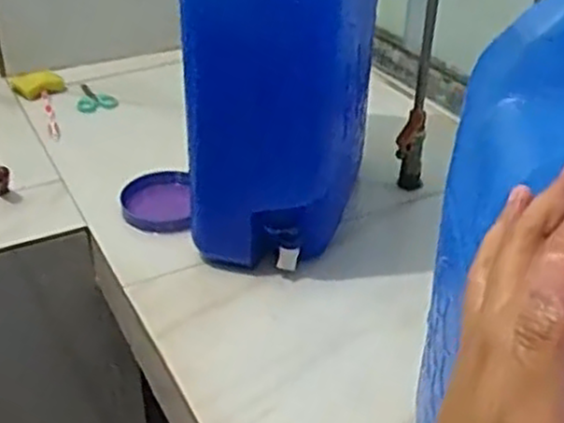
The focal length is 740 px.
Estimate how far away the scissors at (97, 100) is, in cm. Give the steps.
Opposite edges: (76, 104), (118, 104)
True span across the line of sight ≈ 7.3 cm
Apparent span = 118 − 76 = 42 px
Depth = focal length × true span / apparent span = 740 × 7.3 / 42 = 128.6 cm
